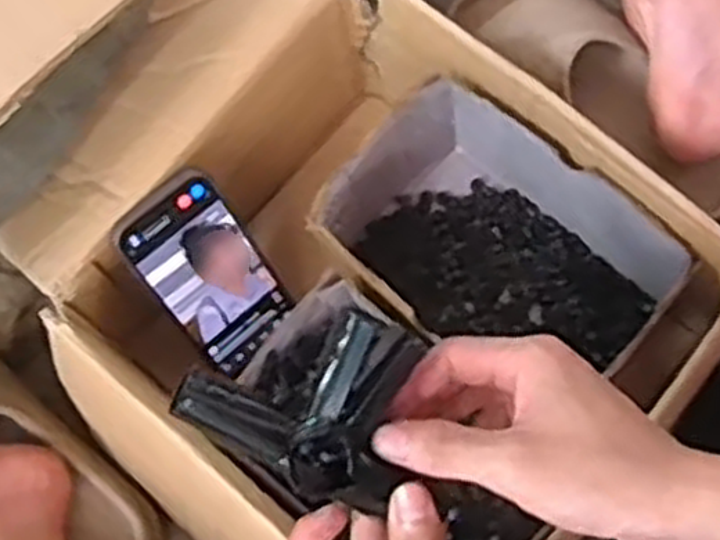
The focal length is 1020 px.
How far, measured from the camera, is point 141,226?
623mm

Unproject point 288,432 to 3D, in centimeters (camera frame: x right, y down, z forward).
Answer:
(-3.0, 7.0, 43.9)

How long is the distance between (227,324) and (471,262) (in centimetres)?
17.4

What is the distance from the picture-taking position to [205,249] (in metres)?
0.656

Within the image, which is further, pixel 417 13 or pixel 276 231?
pixel 276 231

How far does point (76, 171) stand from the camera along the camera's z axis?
0.683 m

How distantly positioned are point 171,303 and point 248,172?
10.0cm

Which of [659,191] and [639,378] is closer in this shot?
[659,191]

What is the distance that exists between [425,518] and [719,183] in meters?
0.387

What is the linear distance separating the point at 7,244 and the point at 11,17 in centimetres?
14.6

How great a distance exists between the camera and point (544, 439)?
0.414 meters

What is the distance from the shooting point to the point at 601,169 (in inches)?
24.77

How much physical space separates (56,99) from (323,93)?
23.6 cm

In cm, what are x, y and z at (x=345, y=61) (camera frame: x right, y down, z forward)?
(-1.0, -14.4, 71.2)

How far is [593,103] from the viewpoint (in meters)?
0.703

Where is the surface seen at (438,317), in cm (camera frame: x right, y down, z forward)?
(5.5, 3.3, 70.7)

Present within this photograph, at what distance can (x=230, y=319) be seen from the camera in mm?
683

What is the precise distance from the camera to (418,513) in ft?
1.433

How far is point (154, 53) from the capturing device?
71.2 centimetres

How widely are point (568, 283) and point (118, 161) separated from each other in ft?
1.019

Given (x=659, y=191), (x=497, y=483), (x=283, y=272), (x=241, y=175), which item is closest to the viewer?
(x=497, y=483)

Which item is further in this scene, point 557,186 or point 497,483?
point 557,186

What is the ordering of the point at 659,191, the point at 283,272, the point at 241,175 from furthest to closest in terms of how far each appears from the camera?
1. the point at 283,272
2. the point at 241,175
3. the point at 659,191
